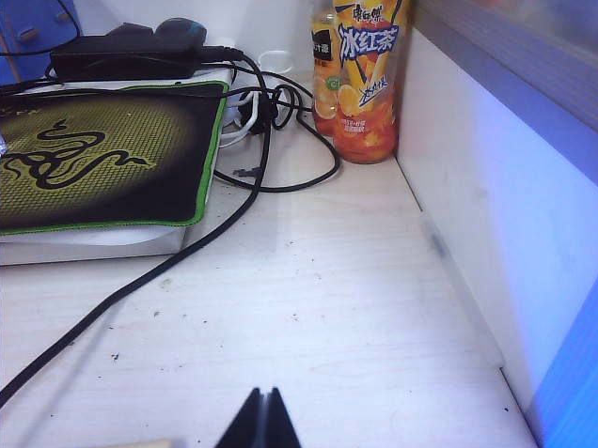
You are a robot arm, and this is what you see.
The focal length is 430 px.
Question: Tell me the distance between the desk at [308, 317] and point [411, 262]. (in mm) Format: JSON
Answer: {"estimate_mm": 92}

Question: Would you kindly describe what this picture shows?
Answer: A pale desk holds a black and yellow mouse mat with a snake logo, tangled cables, a black device and drink bottles with orange labels, beside a white panel.

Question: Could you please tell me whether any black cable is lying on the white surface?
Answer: Yes, a black cable runs across the white surface.

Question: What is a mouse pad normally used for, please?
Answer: Moving a computer mouse on

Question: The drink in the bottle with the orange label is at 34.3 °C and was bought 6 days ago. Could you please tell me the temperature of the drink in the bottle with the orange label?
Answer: 34.3 °C

